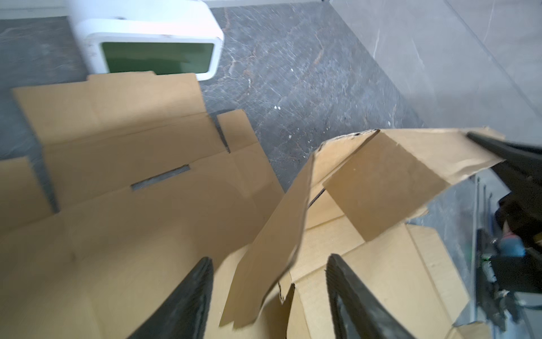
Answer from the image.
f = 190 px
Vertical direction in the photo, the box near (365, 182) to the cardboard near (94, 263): down.
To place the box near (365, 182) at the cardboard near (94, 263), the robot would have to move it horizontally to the left in the image.
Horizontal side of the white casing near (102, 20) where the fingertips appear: right
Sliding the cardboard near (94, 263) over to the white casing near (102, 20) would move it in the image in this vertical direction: up.
